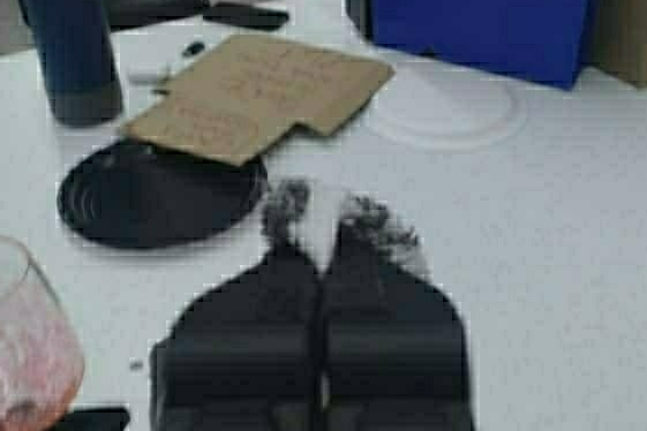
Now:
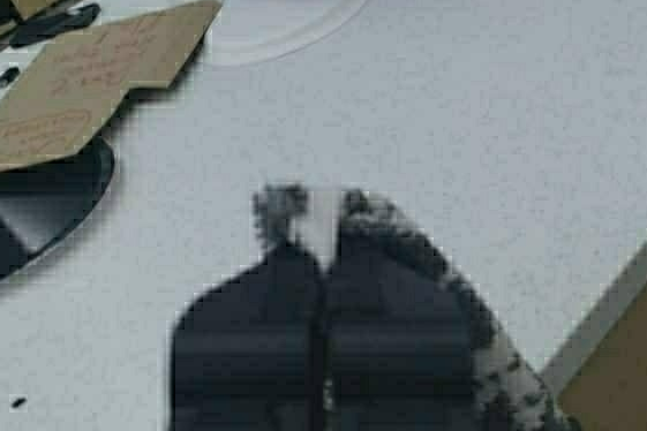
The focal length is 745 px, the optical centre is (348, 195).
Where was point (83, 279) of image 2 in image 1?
[213, 280]
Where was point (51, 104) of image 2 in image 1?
[227, 100]
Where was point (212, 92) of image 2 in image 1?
[362, 156]
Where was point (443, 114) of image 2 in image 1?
[544, 278]
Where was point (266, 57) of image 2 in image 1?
[417, 145]
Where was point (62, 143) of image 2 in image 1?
[228, 146]
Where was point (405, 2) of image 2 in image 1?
[548, 151]
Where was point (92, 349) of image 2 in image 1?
hidden
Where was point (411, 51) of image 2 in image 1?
[537, 203]
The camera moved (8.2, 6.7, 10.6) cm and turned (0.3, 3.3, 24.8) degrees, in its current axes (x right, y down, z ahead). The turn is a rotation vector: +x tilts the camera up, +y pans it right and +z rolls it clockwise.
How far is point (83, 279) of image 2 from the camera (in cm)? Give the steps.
Same point in image 1: (213, 280)
Lens distortion: small
Without the rotation = (213, 280) rotated by (-0.3, -3.3, -24.8) degrees = (219, 343)
Shift in x = 219 − 83 = 136 px
Pixels from centre = 219 − 348 = -129 px
Depth = (focal length × move right − pixels from centre × move ahead) ÷ shift = (745 × 8.2 − (-129) × 10.6) ÷ 136 = (6109 − (-1367.4)) ÷ 136 = 7476.4 ÷ 136 = 55.0 cm
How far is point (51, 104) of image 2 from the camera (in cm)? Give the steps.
Same point in image 1: (227, 100)
Lens distortion: small
Without the rotation = (227, 100) rotated by (-0.3, -3.3, -24.8) degrees = (156, 172)
Shift in x = 156 − 51 = 105 px
Pixels from centre = 156 − 348 = -192 px
Depth = (focal length × move right − pixels from centre × move ahead) ÷ shift = (745 × 8.2 − (-192) × 10.6) ÷ 105 = (6109 − (-2035.2)) ÷ 105 = 8144.2 ÷ 105 = 77.6 cm
